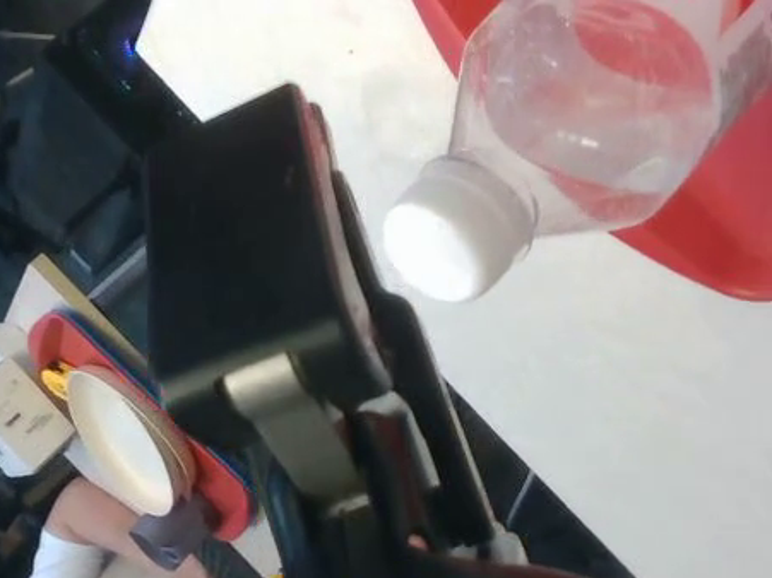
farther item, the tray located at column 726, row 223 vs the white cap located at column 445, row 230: tray
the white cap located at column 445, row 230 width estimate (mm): 31
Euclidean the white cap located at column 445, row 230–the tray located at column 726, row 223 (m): 0.282
